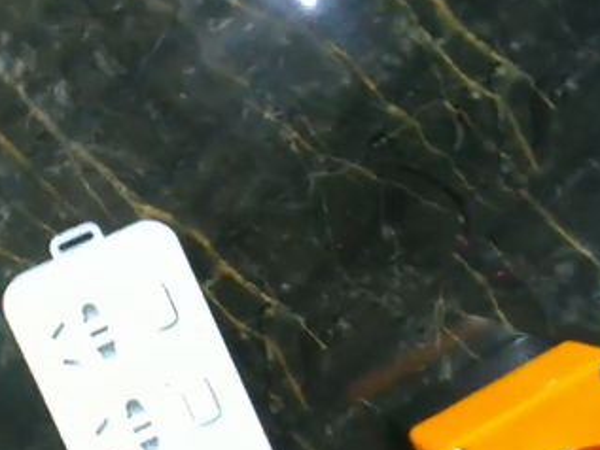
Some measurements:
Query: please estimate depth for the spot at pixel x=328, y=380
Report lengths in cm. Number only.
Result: 37.6
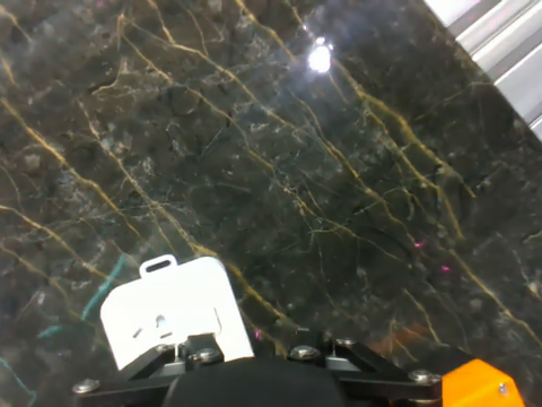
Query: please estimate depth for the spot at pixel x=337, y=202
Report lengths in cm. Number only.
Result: 33.3
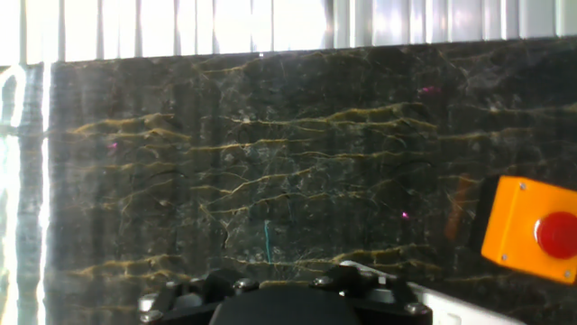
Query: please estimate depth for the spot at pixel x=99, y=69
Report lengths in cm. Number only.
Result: 42.6
